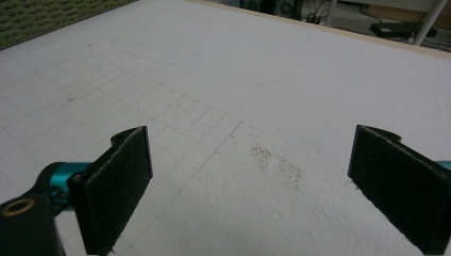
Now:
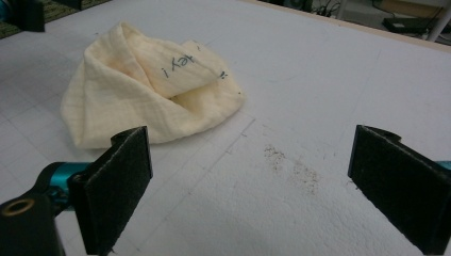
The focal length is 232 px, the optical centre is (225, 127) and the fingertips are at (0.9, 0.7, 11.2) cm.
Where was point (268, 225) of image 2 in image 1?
[255, 219]
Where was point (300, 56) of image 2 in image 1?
[285, 60]
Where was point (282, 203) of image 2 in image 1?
[268, 198]
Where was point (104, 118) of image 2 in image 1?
[96, 122]
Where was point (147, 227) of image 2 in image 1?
[140, 225]
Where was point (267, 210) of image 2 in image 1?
[254, 205]
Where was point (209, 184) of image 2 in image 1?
[198, 182]
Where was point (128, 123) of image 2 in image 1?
[120, 125]
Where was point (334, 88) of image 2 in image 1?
[318, 89]
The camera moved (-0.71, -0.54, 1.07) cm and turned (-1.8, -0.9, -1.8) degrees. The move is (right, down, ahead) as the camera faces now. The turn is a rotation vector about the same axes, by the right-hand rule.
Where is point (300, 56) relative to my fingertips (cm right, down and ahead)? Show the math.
In image 1: (285, 60)
Lens distortion: small
Corrected for the turn = (285, 60) rotated by (1.8, 0.9, 1.8) degrees = (292, 54)
Shift in x = 292 - 300 = -8 px, too small to triangulate
Depth ≈ 30.2 cm
Right of the camera ≈ 9.8 cm
Down from the camera ≈ -9.4 cm
From the fingertips = (right, down, depth) - fingertips = (9.8, -9.4, 30.2) - (0.9, 0.7, 11.2) = (8.9, -10.1, 19.0) cm
Is that point where the fingertips would close? no
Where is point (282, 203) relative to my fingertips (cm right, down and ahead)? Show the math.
In image 1: (268, 198)
Lens distortion: small
Corrected for the turn = (268, 198) rotated by (1.8, 0.9, 1.8) degrees = (269, 192)
Shift in x = 269 - 282 = -13 px
Pixels from centre = 269 - 225 = 44 px
Depth = (focal length × move right - pixels from centre × move ahead) / shift = (232 × (-0.71) - 44 × 1.07) / (-13) = (-164.72 - 47.08) / (-13) = -211.8 / (-13) = 16.3 cm
Right of the camera = (x - centre x) × depth / focal length = (282 - 225) × 16.3 / 232 = 4.0 cm
Down from the camera = (y - centre y) × depth / focal length = (203 - 127) × 16.3 / 232 = 5.3 cm
From the fingertips = (right, down, depth) - fingertips = (4.0, 5.3, 16.3) - (0.9, 0.7, 11.2) = (3.1, 4.6, 5.1) cm
Is that point where the fingertips would close? no
